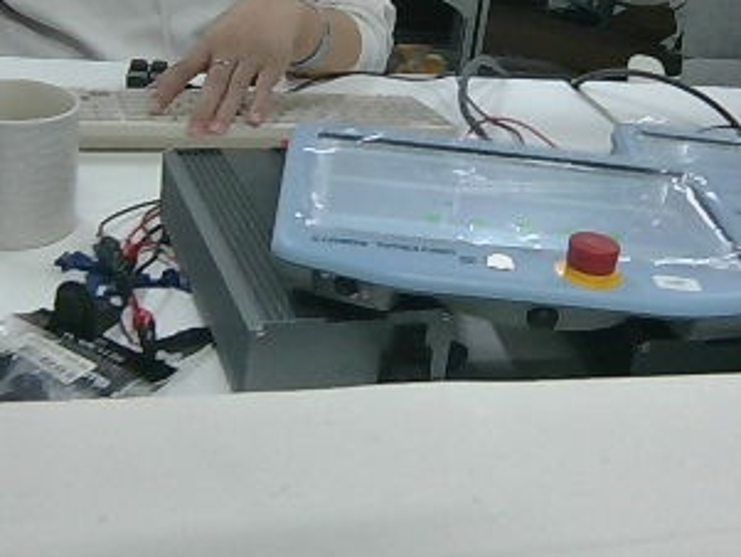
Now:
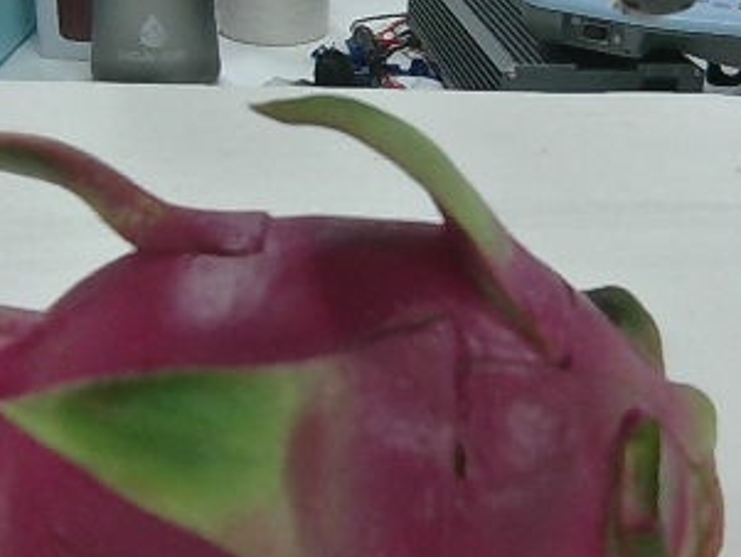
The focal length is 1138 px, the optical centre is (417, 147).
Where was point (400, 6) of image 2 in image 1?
[155, 190]
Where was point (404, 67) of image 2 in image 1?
[155, 278]
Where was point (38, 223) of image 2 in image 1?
out of view
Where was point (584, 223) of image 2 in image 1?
out of view
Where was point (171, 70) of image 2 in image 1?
out of view
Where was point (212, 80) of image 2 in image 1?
out of view
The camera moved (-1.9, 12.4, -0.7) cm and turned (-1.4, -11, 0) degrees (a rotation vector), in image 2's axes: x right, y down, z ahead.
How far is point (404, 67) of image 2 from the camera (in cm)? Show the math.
In image 1: (155, 278)
Lens distortion: small
Without the rotation = (155, 278) rotated by (1.4, 11, 0) degrees = (378, 247)
Parallax in y = 247 − 67 = 180 px
Pixels from centre = 247 − 147 = 100 px
Depth = (focal length × move down − pixels from centre × move ahead) / parallax = (1138 × 12.4 − 100 × (-0.7)) / 180 = (14111.2 − (-70)) / 180 = 14181.2 / 180 = 78.8 cm
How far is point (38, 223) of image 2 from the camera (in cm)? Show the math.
In image 1: out of view, so can't triangulate
Estimated depth ≈ 39.0 cm
